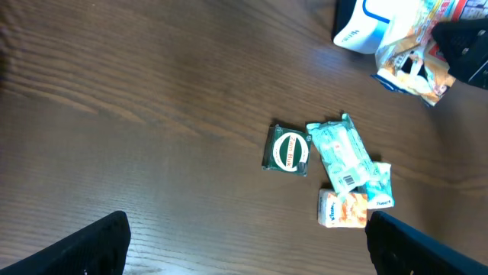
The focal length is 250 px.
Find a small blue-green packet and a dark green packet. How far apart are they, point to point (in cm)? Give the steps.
Small blue-green packet: at (351, 169), depth: about 37.3 cm
Dark green packet: at (287, 150), depth: about 35.7 cm
Difference in the image plane: about 10.5 cm
Depth difference = 37.3 - 35.7 = 1.6 cm
Straight-line distance = sqrt(difference in the image plane^2 + depth difference^2) = sqrt(10.5^2 + 1.6^2) = 10.6 cm
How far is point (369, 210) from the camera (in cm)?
42.3
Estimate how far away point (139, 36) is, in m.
0.328
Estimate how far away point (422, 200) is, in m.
0.463
